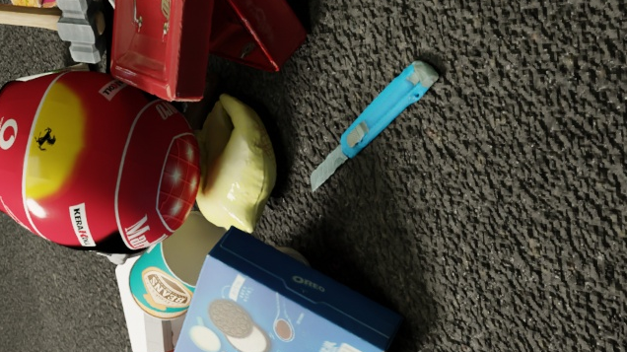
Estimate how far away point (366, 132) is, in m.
0.833
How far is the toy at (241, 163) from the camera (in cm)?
102.7
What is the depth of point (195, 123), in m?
1.137
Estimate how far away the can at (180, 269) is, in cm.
116.5
